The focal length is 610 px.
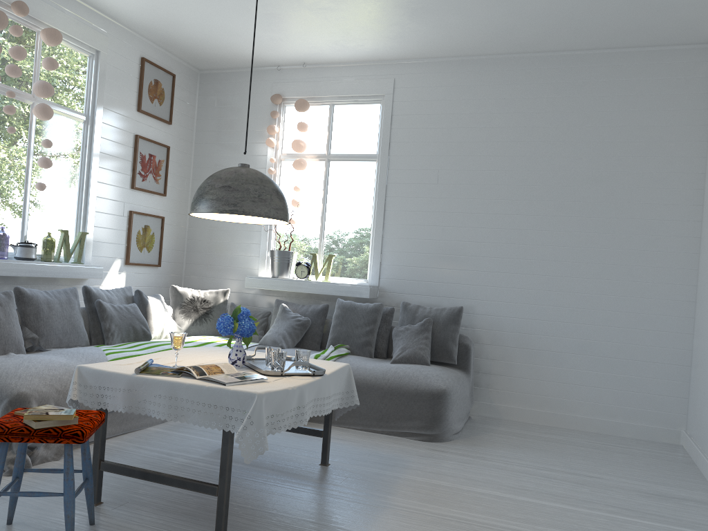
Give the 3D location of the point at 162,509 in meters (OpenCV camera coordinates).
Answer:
(-1.01, 1.22, 3.22)

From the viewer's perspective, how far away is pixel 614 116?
232 inches

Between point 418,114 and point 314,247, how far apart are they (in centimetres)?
187

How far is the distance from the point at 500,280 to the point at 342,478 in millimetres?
3043

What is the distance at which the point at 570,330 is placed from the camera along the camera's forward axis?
598 cm

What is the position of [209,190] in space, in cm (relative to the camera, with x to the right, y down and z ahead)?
(-81, -48, 343)

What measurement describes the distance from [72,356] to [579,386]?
178 inches

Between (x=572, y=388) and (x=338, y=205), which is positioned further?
(x=338, y=205)

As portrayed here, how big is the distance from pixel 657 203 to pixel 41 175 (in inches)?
224

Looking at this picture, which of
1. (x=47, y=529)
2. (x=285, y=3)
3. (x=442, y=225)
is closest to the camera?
(x=47, y=529)

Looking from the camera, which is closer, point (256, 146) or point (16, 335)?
point (16, 335)

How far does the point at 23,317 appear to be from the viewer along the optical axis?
4807mm

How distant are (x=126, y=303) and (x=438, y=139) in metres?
3.56

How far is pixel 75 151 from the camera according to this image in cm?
588

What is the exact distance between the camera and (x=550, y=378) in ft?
19.8

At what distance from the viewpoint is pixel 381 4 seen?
5326 mm

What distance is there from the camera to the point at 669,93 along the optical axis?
5.74 meters

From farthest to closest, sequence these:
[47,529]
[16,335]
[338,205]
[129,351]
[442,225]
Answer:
[338,205] > [442,225] > [129,351] > [16,335] > [47,529]

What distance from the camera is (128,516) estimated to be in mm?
3108

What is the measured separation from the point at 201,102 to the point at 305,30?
2.05 metres

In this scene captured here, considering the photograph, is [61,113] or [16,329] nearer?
[16,329]

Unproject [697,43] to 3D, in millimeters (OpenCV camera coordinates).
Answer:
(3163, -2140, 5637)

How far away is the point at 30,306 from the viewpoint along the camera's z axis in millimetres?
4854
